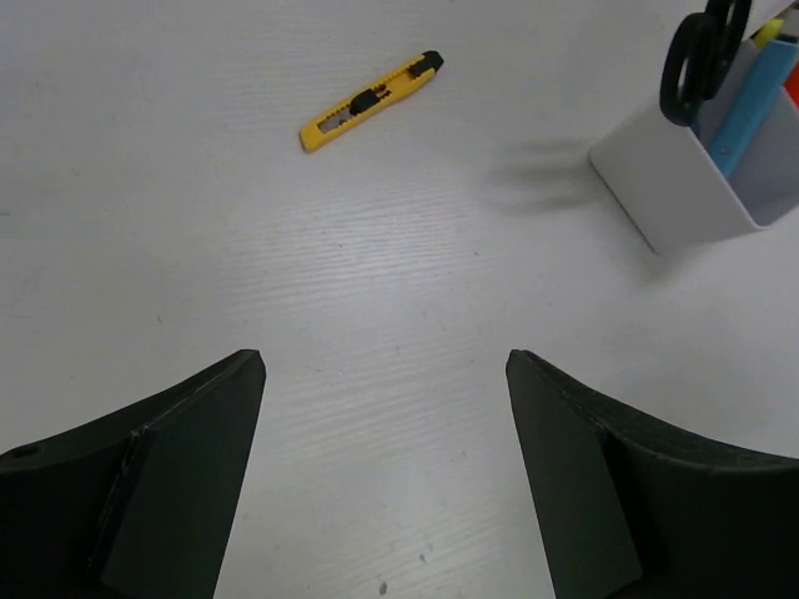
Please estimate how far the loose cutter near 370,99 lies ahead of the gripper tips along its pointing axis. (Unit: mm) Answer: Looks like 181mm.
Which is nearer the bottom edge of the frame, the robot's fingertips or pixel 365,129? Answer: The robot's fingertips are closer to the bottom edge than pixel 365,129.
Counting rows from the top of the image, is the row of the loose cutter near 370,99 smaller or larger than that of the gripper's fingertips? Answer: The row number is smaller for the loose cutter near 370,99.
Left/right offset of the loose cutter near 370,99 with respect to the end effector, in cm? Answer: Something like 1.2cm to the left.
